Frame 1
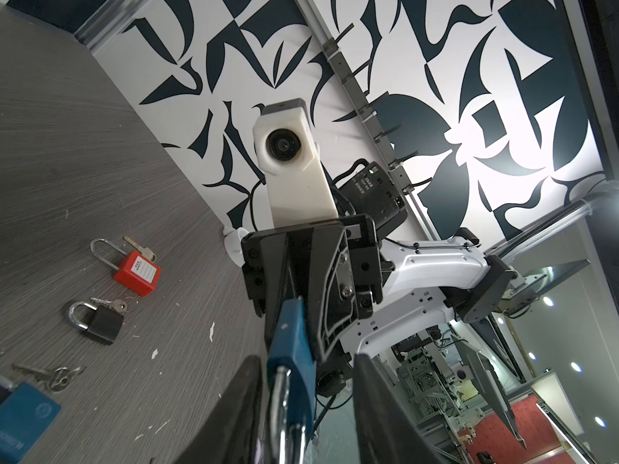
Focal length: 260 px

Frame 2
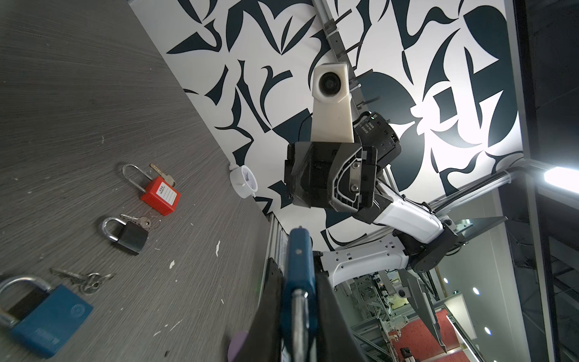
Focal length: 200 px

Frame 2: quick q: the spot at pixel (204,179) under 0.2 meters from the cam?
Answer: No
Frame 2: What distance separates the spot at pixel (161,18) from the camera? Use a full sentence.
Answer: The camera is separated from the spot at pixel (161,18) by 0.568 meters.
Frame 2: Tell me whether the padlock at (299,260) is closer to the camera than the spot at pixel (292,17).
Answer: Yes
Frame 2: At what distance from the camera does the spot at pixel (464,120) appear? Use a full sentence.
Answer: The spot at pixel (464,120) appears at a camera distance of 0.684 meters.
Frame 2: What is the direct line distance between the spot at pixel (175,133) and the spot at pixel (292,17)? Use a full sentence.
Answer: The segment joining the spot at pixel (175,133) and the spot at pixel (292,17) has a length of 0.443 meters.
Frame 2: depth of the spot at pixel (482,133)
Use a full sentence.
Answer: The camera depth at the spot at pixel (482,133) is 0.699 meters.
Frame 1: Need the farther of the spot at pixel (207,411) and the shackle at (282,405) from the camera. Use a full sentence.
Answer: Looking at the spot at pixel (207,411) and the shackle at (282,405), the one further back is the spot at pixel (207,411).
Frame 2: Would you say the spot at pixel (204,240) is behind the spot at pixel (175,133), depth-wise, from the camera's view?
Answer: No
